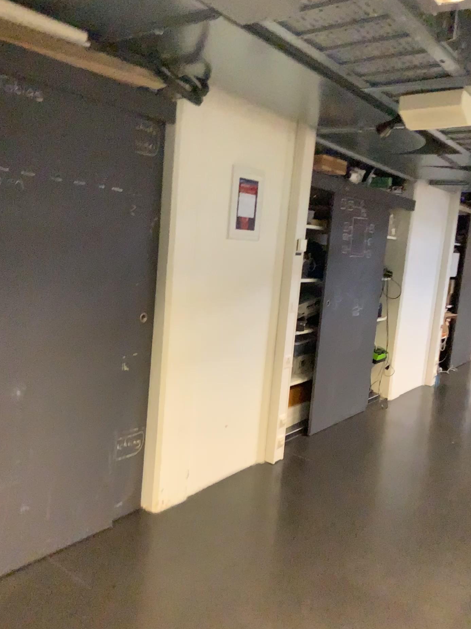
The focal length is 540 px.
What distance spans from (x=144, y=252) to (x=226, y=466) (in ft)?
4.98

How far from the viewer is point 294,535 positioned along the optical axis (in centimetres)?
281

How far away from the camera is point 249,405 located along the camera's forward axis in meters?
3.53

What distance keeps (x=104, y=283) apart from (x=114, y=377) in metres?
0.48

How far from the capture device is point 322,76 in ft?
6.98

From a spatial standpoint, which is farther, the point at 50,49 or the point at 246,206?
the point at 246,206

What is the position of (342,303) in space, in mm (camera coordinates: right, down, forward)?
(881, -89, 4431)

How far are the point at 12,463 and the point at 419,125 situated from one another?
222cm

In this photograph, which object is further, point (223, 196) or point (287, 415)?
point (287, 415)

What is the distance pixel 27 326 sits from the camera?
2198 mm

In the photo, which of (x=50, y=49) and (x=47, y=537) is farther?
(x=47, y=537)

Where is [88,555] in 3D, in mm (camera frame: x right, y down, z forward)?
(-671, 1102, 2482)

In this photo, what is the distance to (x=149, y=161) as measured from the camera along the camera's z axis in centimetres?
261

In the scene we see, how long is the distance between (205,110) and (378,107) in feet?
2.84

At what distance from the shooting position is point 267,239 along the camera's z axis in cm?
339

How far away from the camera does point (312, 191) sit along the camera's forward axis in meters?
4.04

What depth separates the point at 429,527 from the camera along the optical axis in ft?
9.80

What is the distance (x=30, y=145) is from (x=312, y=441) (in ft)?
9.83

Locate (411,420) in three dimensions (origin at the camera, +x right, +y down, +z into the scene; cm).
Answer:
(162, 98, 498)

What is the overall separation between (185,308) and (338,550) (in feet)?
4.73

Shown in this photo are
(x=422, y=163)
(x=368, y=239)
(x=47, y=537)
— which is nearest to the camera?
(x=47, y=537)

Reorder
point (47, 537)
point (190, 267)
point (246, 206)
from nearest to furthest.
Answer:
point (47, 537)
point (190, 267)
point (246, 206)

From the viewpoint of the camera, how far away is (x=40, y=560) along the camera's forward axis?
240 centimetres
